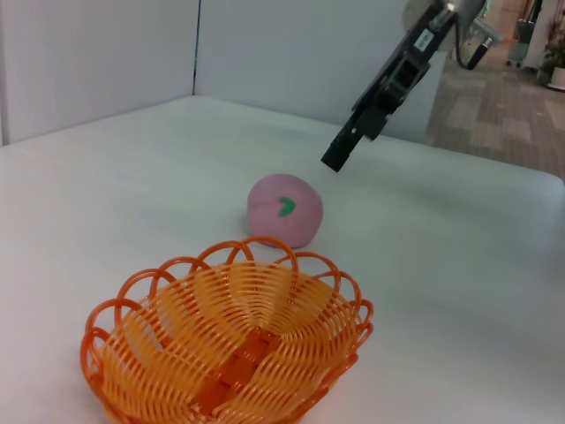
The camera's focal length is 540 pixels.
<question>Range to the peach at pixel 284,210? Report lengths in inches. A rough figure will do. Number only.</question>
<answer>16</answer>
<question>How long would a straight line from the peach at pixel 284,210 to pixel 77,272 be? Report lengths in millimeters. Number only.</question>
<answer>156</answer>
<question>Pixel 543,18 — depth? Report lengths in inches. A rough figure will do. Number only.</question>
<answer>137</answer>
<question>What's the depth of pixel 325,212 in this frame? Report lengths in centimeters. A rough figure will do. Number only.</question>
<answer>50</answer>
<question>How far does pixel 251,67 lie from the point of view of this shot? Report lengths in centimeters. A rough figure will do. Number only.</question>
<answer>83</answer>
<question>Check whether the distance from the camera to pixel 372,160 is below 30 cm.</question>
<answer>No</answer>
